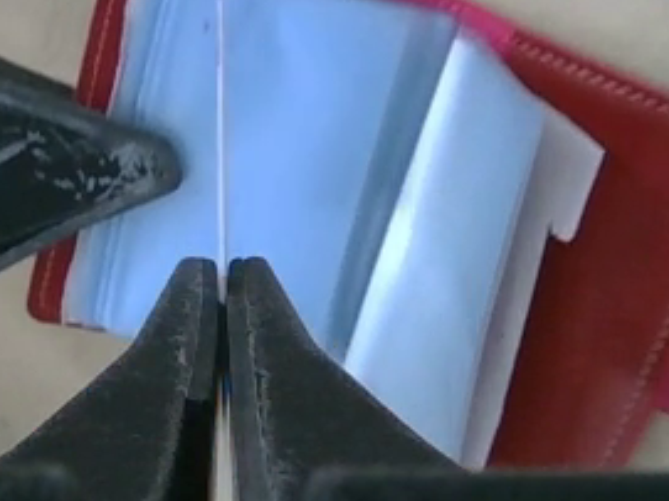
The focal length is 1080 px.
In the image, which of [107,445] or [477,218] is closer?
[107,445]

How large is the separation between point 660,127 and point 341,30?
71 millimetres

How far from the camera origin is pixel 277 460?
8.1cm

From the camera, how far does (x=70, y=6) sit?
32.7 cm

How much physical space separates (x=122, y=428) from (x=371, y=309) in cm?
16.3

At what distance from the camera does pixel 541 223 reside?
239mm

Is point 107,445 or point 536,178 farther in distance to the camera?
point 536,178

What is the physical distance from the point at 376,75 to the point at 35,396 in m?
0.194

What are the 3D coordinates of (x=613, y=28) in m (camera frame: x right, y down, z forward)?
(0.057, -0.046, 0.226)

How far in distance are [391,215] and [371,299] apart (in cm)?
2.0

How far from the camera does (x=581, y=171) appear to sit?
0.233 meters

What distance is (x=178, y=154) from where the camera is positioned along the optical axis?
23.6cm

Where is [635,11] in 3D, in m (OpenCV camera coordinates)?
(0.061, -0.049, 0.223)

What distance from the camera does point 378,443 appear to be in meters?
0.084

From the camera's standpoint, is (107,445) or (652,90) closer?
(107,445)

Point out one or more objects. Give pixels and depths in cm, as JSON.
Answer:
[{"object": "sleeves", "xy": [292, 151], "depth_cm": 24.6}]

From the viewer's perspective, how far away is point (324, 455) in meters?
0.082

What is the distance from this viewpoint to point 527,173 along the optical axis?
23.5 centimetres
